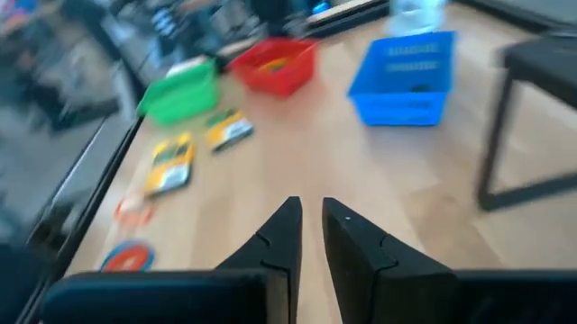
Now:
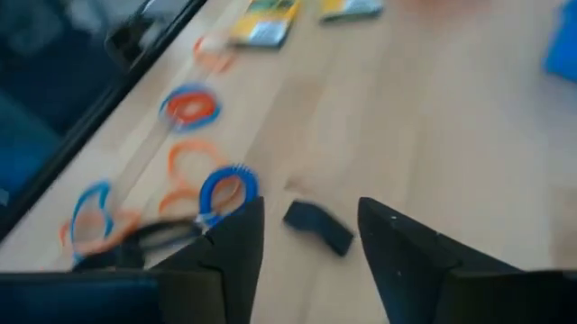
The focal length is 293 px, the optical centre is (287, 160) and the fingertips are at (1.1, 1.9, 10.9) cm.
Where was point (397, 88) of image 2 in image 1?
[282, 177]
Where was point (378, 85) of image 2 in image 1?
[269, 180]
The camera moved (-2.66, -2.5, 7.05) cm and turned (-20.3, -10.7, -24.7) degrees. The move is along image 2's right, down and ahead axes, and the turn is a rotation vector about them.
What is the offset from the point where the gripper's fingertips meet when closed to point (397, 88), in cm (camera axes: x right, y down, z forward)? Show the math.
Match in image 1: (282, 177)
Lens distortion: small
Corrected for the turn = (282, 177) rotated by (20.3, 10.7, 24.7) degrees = (353, 81)
Disparity in x = 353 - 397 = -44 px
Pixels from centre = 353 - 287 = 66 px
Depth = (focal length × move right - pixels from centre × move ahead) / disparity = (293 × (-2.66) - 66 × 7.05) / (-44) = (-779.38 - 465.3) / (-44) = -1244.68 / (-44) = 28.3 cm
Right of the camera = (x - centre x) × depth / focal length = (397 - 287) × 28.3 / 293 = 10.6 cm
Down from the camera = (y - centre y) × depth / focal length = (88 - 160) × 28.3 / 293 = -7.0 cm
From the fingertips = (right, down, depth) - fingertips = (10.6, -7.0, 28.3) - (1.1, 1.9, 10.9) = (9.5, -8.9, 17.4) cm
If I closed now, would that point be between the fingertips? no
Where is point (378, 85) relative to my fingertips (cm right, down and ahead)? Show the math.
Match in image 1: (269, 180)
Lens distortion: small
Corrected for the turn = (269, 180) rotated by (20.3, 10.7, 24.7) degrees = (339, 79)
Disparity in x = 339 - 378 = -39 px
Pixels from centre = 339 - 287 = 52 px
Depth = (focal length × move right - pixels from centre × move ahead) / disparity = (293 × (-2.66) - 52 × 7.05) / (-39) = (-779.38 - 366.6) / (-39) = -1145.98 / (-39) = 29.4 cm
Right of the camera = (x - centre x) × depth / focal length = (378 - 287) × 29.4 / 293 = 9.1 cm
Down from the camera = (y - centre y) × depth / focal length = (85 - 160) × 29.4 / 293 = -7.5 cm
From the fingertips = (right, down, depth) - fingertips = (9.1, -7.5, 29.4) - (1.1, 1.9, 10.9) = (8.0, -9.4, 18.5) cm
If I closed now, would that point be between the fingertips? no
